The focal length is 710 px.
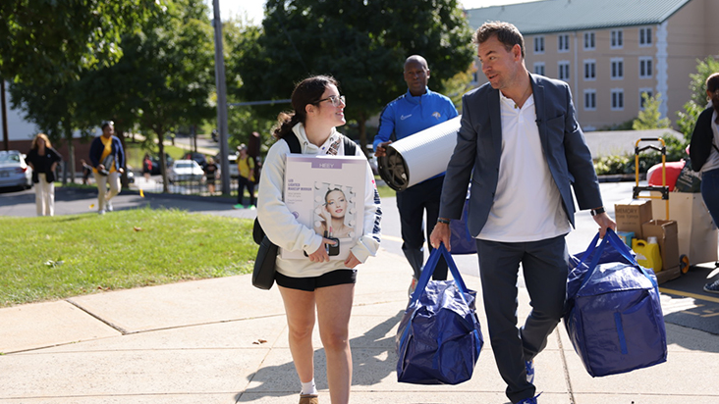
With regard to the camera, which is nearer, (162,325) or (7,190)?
(162,325)

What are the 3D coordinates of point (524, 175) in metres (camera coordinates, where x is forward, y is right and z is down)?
(3.49, 0.81, -0.13)

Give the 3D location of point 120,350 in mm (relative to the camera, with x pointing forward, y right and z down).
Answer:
(4986, -1664, 1035)

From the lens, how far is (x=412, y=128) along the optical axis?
551cm

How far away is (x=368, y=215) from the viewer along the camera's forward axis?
348 centimetres

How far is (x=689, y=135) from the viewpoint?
16.7 meters

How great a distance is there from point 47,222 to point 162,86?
18.0m

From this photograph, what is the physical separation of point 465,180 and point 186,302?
3.55 m

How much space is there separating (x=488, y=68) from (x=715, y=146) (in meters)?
3.61

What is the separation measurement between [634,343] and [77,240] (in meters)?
7.74

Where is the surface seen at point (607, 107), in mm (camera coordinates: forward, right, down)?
(63171, 22012, -8412)

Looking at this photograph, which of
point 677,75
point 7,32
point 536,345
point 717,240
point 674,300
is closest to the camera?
point 536,345

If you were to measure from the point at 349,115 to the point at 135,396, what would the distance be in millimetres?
26209

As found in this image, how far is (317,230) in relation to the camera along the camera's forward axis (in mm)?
3358

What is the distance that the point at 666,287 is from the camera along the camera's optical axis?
21.9ft

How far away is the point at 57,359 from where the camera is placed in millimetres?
4805

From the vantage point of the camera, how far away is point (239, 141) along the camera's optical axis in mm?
52688

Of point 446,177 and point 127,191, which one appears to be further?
point 127,191

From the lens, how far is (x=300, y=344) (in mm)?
3667

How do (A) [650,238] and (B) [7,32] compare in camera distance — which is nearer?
(A) [650,238]

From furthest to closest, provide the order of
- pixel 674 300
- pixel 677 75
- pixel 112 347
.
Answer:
pixel 677 75, pixel 674 300, pixel 112 347

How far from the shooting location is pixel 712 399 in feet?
12.5

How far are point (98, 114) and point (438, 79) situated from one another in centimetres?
1413
